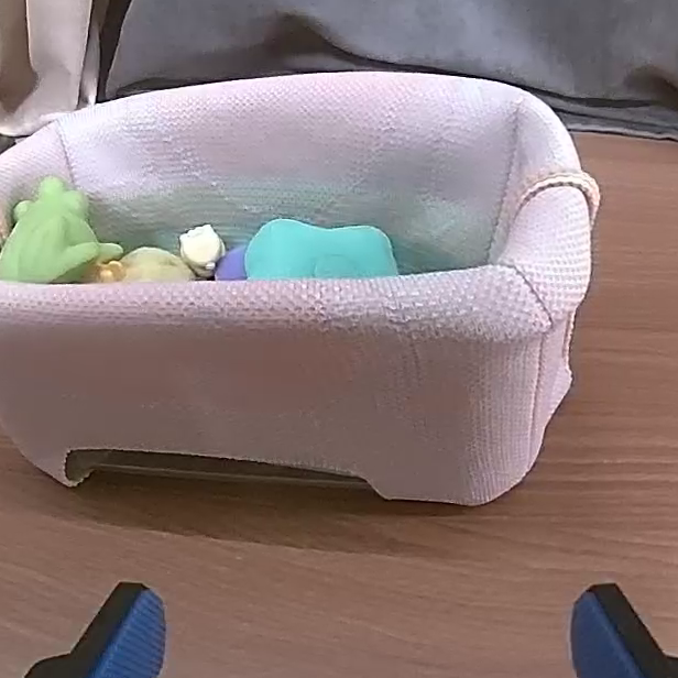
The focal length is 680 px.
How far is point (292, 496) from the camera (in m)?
0.26
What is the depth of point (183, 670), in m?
0.21
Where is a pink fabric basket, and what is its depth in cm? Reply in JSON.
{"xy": [427, 383], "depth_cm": 18.6}
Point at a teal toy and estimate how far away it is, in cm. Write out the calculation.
Location: (286, 249)
Edges: (245, 250), (392, 247)
Apparent span = sqrt((392 - 245)^2 + (250 - 247)^2) = 147 px
True span ≈ 5.9 cm
Distance = focal length * true span / apparent span = 680 * 5.9 / 147 = 27.3 cm
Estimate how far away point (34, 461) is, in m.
0.26
